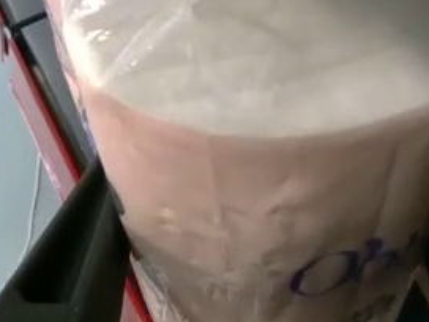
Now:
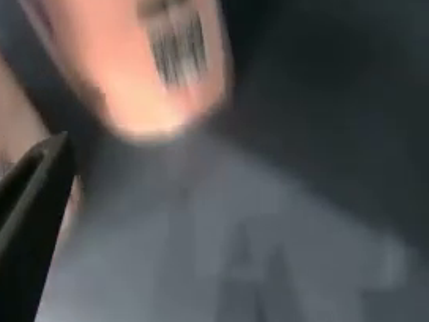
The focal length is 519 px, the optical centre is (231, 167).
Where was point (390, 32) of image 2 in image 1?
out of view
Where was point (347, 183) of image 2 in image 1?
out of view
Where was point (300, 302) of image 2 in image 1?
out of view
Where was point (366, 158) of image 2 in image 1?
out of view
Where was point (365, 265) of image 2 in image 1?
out of view
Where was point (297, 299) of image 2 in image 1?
out of view
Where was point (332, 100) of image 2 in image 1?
out of view
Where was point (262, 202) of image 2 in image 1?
out of view
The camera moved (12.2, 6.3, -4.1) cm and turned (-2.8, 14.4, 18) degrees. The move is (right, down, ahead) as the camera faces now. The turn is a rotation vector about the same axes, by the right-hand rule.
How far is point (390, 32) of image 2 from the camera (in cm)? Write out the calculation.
Same point in image 1: out of view, so can't triangulate
Estimated depth ≈ 30.3 cm
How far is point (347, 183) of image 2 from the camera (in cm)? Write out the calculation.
Same point in image 1: out of view, so can't triangulate
Estimated depth ≈ 26.7 cm
